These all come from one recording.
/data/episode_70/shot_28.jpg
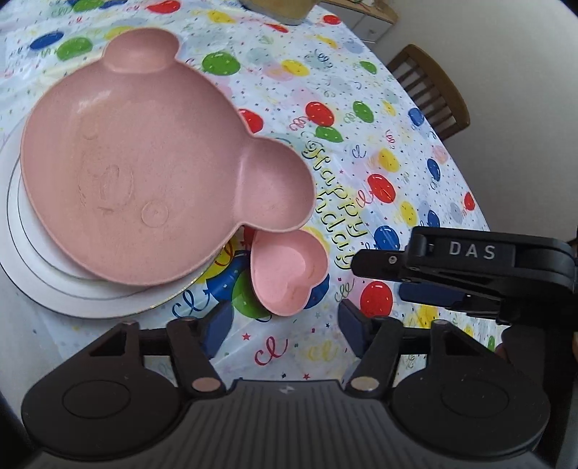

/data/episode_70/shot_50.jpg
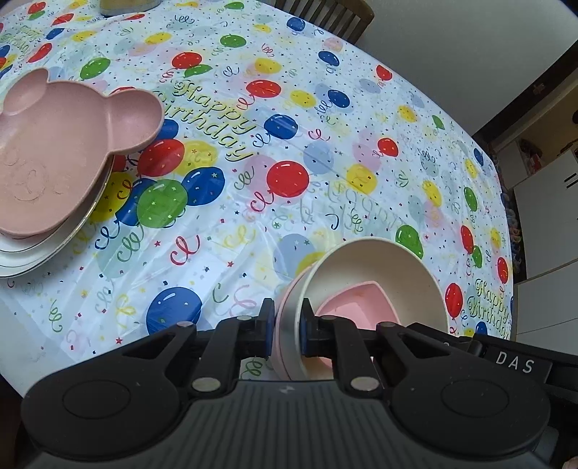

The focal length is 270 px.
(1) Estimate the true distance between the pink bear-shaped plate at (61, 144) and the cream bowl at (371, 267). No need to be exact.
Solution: around 305 mm
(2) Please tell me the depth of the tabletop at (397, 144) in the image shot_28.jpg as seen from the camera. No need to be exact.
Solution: around 396 mm
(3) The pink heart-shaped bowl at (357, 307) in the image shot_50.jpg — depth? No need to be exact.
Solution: around 186 mm
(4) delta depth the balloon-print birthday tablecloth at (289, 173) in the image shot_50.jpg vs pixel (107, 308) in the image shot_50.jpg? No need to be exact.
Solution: around 109 mm
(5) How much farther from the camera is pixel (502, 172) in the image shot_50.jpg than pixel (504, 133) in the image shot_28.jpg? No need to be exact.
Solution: 1294 mm
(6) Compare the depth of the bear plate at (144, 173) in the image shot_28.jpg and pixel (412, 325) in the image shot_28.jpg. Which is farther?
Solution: pixel (412, 325) in the image shot_28.jpg
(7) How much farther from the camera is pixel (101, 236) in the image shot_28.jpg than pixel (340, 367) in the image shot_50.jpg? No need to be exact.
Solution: 79 mm
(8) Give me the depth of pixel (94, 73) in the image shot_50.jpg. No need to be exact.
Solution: around 254 mm
